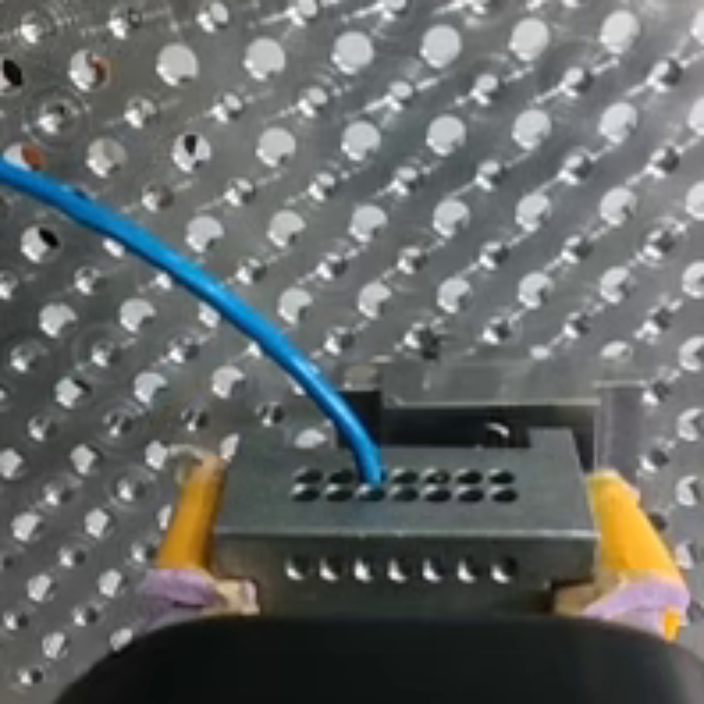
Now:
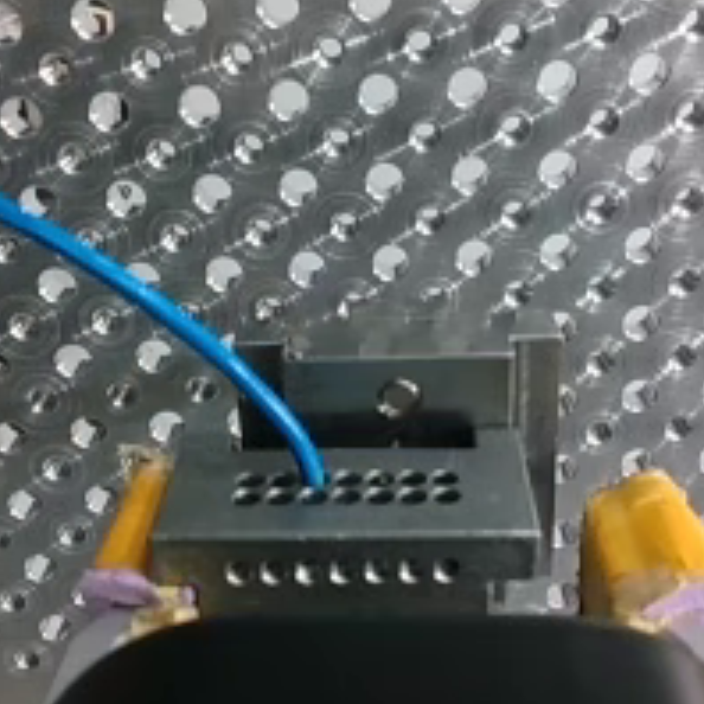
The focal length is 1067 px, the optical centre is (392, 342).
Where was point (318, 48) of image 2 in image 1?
[390, 91]
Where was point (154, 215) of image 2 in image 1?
[231, 248]
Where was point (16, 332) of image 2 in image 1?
[98, 359]
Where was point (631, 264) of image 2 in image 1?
[688, 297]
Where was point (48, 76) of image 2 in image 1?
[134, 119]
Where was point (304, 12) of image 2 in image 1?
[377, 58]
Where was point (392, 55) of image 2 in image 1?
[461, 98]
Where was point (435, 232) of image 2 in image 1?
[498, 266]
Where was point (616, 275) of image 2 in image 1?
[674, 307]
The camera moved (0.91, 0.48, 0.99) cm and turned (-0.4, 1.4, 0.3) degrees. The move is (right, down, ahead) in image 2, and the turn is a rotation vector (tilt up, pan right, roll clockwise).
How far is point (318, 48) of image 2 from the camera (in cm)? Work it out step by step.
In image 1: (390, 91)
Lens distortion: small
Corrected for the turn = (390, 91) rotated by (0.4, -1.4, -0.3) degrees = (363, 83)
Shift in x = 363 - 318 = 45 px
Pixels from centre = 363 - 392 = -29 px
Depth = (focal length × move right - pixels from centre × move ahead) / shift = (1067 × 0.91 - (-29) × 0.99) / 45 = (970.97 - (-28.71)) / 45 = 999.68 / 45 = 22.2 cm
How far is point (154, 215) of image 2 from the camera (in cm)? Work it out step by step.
In image 1: (231, 248)
Lens distortion: small
Corrected for the turn = (231, 248) rotated by (0.4, -1.4, -0.3) degrees = (204, 241)
Shift in x = 204 - 154 = 50 px
Pixels from centre = 204 - 392 = -188 px
Depth = (focal length × move right - pixels from centre × move ahead) / shift = (1067 × 0.91 - (-188) × 0.99) / 50 = (970.97 - (-186.12)) / 50 = 1157.09 / 50 = 23.1 cm
